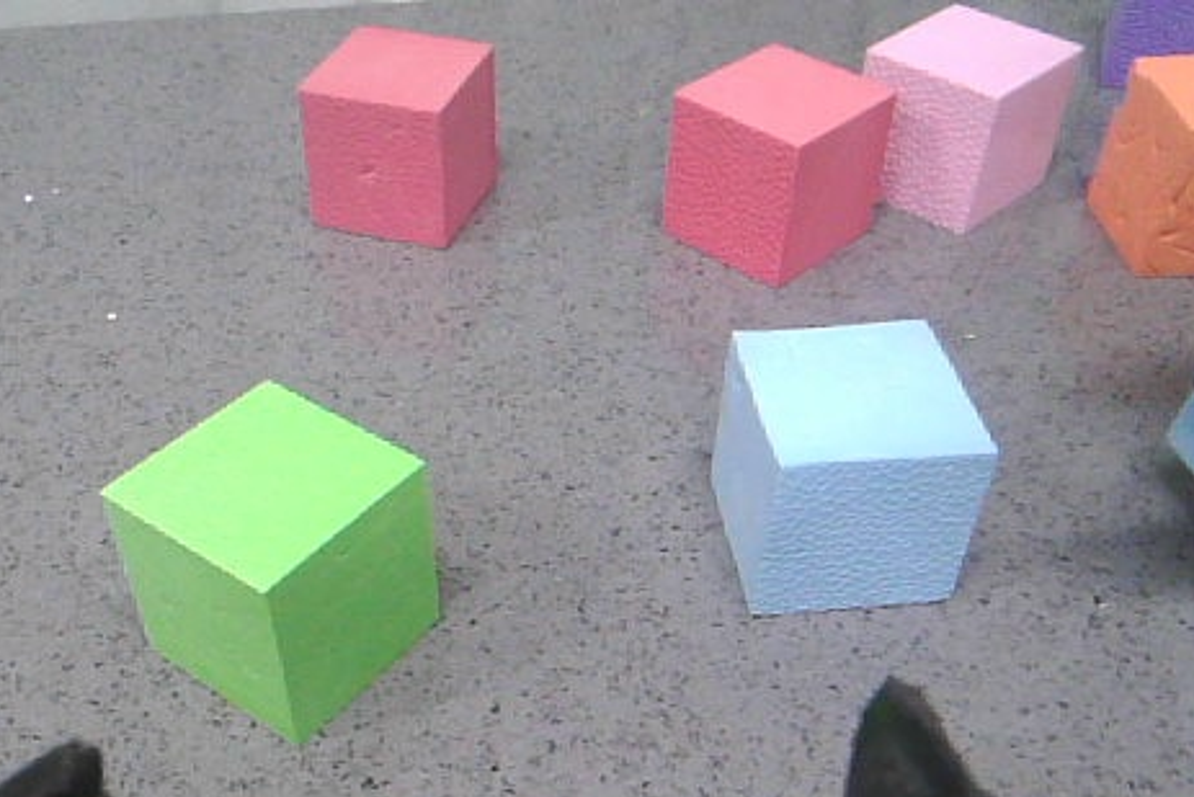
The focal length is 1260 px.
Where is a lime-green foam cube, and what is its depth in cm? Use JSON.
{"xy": [272, 530], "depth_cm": 31.2}
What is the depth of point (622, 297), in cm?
49.1
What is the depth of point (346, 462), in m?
0.330
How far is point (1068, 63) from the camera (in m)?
0.497
